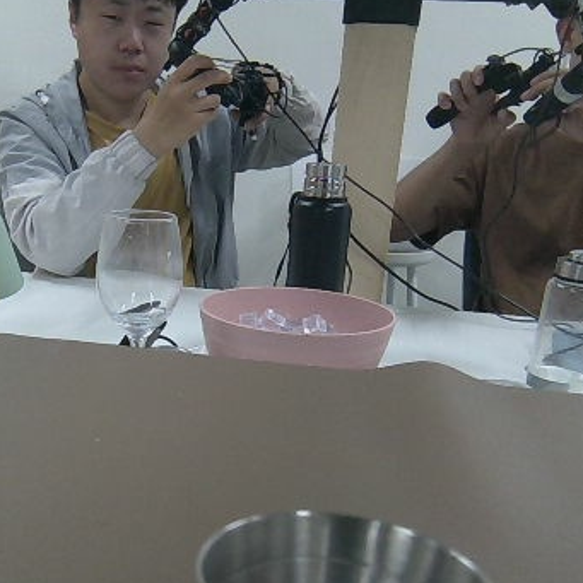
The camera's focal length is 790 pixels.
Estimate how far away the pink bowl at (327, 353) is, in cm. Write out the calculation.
Physical size ≈ 17.6 cm
Opposite edges: (203, 318), (390, 334)
Size in pixels = √((390 − 203)² + (334 − 318)²) = 188 px
Depth = focal length × physical size / size in pixels = 790 × 17.6 / 188 = 74.0 cm
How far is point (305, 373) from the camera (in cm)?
58.4
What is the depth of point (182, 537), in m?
0.361
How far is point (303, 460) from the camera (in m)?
0.444
